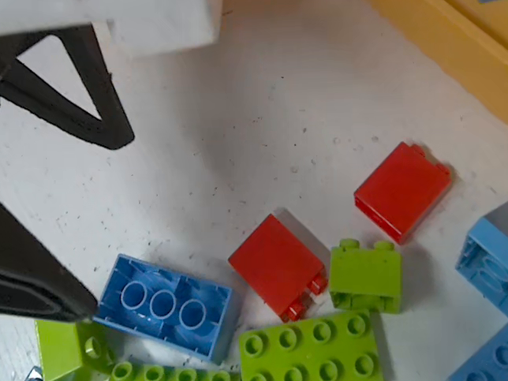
(1) Check this for me: is the small red lego at (405, 184) wider than 2 cm?
Solution: Yes
(2) The small green brick at (311, 359) is where the small red lego at (405, 184) has to end up. Which way does it move, left or right?
Solution: Left
